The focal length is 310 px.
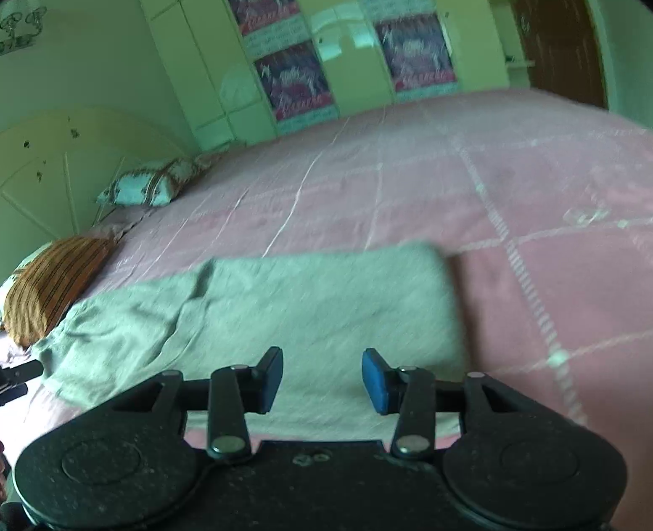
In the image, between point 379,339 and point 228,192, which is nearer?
point 379,339

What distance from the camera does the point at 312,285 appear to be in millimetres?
286

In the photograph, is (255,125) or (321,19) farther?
(255,125)

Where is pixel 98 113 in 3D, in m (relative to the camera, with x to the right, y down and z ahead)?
(-1.139, -0.789, 1.138)

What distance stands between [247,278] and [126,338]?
0.585 ft

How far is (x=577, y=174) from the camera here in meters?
0.317

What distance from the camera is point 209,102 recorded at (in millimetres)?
1827

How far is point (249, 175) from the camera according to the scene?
0.779 metres

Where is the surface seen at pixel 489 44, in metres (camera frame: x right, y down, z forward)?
(0.956, -1.318, 1.331)

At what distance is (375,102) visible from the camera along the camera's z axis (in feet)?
5.585

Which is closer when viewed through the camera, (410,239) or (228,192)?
(410,239)

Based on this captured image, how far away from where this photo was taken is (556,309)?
18.3 cm

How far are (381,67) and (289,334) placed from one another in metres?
1.825

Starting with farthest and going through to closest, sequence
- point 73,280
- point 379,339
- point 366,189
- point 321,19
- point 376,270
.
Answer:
point 321,19, point 73,280, point 366,189, point 376,270, point 379,339

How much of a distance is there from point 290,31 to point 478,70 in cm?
113.2

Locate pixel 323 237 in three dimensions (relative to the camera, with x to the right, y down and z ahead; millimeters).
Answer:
(-4, -35, 398)

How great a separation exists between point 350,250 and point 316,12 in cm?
180.4

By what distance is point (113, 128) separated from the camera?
1241mm

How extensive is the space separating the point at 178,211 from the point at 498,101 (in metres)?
0.991

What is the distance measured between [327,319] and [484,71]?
1.942m

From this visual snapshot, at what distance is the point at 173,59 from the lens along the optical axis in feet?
5.370

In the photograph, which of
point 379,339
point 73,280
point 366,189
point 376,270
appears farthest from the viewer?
point 73,280

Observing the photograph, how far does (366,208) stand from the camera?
0.424 metres
